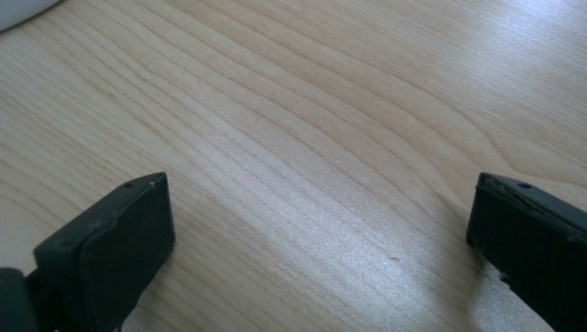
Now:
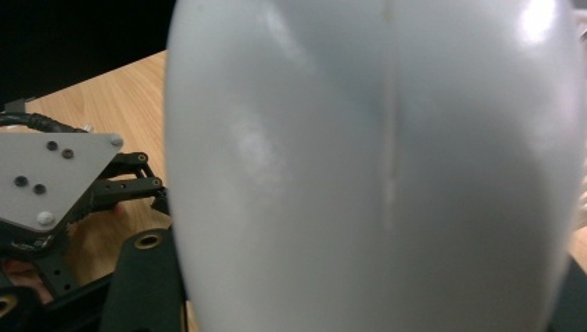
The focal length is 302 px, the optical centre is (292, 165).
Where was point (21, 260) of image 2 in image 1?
out of view
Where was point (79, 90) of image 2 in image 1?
out of view
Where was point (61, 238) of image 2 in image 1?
out of view
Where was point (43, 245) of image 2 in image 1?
out of view
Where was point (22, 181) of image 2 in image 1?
out of view
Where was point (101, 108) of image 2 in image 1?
out of view
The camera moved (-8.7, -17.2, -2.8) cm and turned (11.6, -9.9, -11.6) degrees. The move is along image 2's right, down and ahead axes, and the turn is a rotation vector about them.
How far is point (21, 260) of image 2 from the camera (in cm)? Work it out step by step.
Same point in image 1: out of view, so can't triangulate
Estimated depth ≈ 16.1 cm
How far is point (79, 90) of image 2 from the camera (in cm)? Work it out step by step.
Same point in image 1: out of view, so can't triangulate
Estimated depth ≈ 38.4 cm
